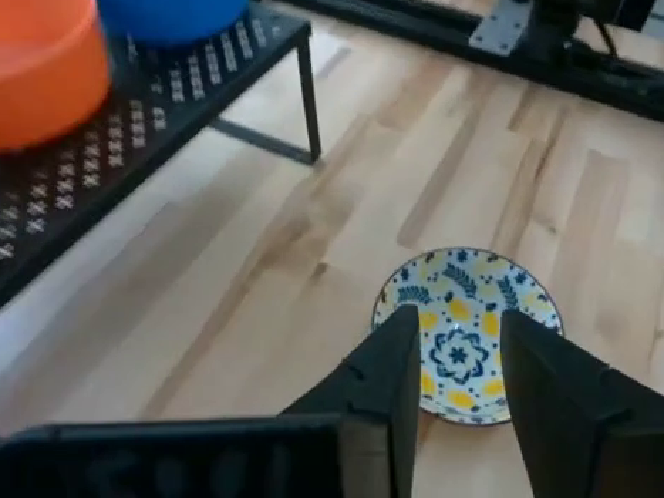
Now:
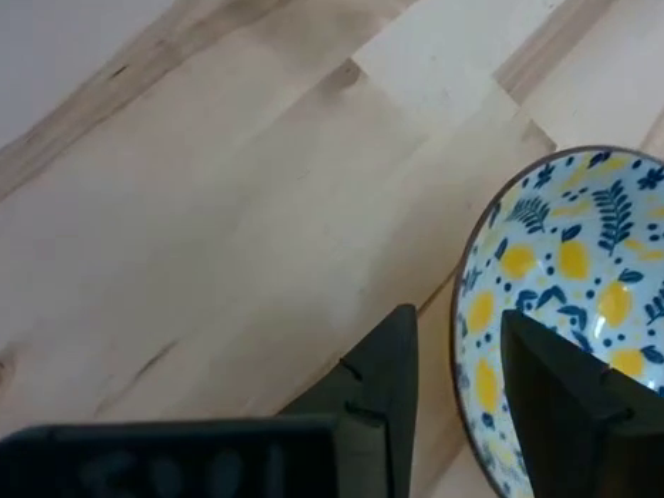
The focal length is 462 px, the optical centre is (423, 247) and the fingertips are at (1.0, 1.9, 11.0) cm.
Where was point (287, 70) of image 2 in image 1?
[293, 277]
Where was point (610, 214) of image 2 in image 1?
[460, 279]
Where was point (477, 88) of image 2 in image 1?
[387, 250]
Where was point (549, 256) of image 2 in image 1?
[444, 313]
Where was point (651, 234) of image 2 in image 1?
[484, 280]
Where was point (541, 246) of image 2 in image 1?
[437, 309]
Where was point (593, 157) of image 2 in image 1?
[425, 258]
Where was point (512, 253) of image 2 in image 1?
[421, 317]
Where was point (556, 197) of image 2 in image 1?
[424, 281]
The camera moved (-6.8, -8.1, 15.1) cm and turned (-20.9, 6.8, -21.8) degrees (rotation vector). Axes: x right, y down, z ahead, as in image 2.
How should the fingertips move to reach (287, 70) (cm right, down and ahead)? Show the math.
In image 1: (293, 277)
Lens distortion: small
Corrected for the turn = (293, 277) rotated by (20.9, -6.8, 21.8) degrees = (253, 37)
Disparity in x = 253 - 287 = -34 px
Pixels from centre = 253 - 423 = -170 px
Depth = (focal length · move right - pixels from centre · move ahead) / disparity = (462 · (-6.8) - (-170) · 15.1) / (-34) = (-3141.6 - (-2567)) / (-34) = -574.6 / (-34) = 16.9 cm
Right of the camera = (x - centre x) · depth / focal length = (287 - 423) · 16.9 / 462 = -5.0 cm
Down from the camera = (y - centre y) · depth / focal length = (70 - 247) · 16.9 / 462 = -6.5 cm
Offset = (right, down, depth) - fingertips = (-5.0, -6.5, 16.9) - (1.0, 1.9, 11.0) = (-6.0, -8.4, 5.9) cm
If I closed now, would that point be between the fingertips? no
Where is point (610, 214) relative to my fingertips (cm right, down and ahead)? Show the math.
In image 1: (460, 279)
Lens distortion: small
Corrected for the turn = (460, 279) rotated by (20.9, -6.8, 21.8) degrees = (424, 112)
Disparity in x = 424 - 610 = -186 px
Pixels from centre = 424 - 423 = 1 px
Depth = (focal length · move right - pixels from centre · move ahead) / disparity = (462 · (-6.8) - 1 · 15.1) / (-186) = (-3141.6 - 15.1) / (-186) = -3156.7 / (-186) = 17.0 cm
Right of the camera = (x - centre x) · depth / focal length = (610 - 423) · 17.0 / 462 = 6.9 cm
Down from the camera = (y - centre y) · depth / focal length = (214 - 247) · 17.0 / 462 = -1.2 cm
Offset = (right, down, depth) - fingertips = (6.9, -1.2, 17.0) - (1.0, 1.9, 11.0) = (5.9, -3.1, 6.0) cm
If I closed now, would that point be between the fingertips? no
